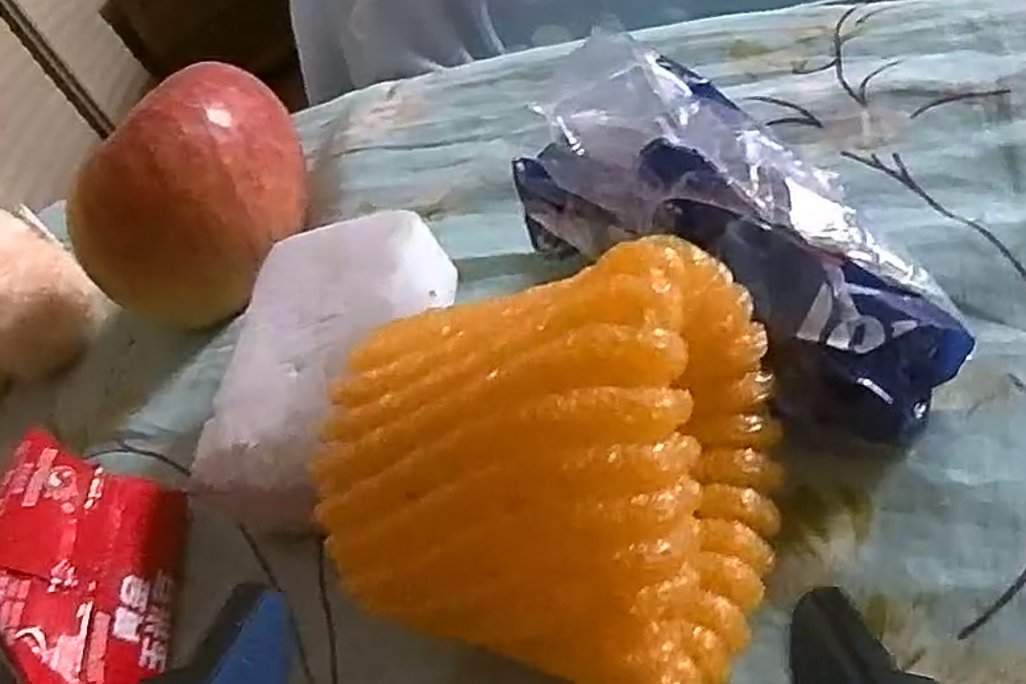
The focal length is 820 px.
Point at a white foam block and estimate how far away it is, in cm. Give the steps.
Location: (322, 345)
Endpoints: (216, 505), (404, 209)
Size in pixels = sqrt((404 - 216)^2 + (505 - 209)^2) = 351 px
Real size: about 8.6 cm
Depth = focal length * real size / size in pixels = 820 * 8.6 / 351 = 20.1 cm
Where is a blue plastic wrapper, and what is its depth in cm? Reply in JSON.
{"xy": [783, 266], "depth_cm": 13.0}
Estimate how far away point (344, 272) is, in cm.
19.6
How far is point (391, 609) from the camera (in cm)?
12.9
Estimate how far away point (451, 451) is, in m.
0.11
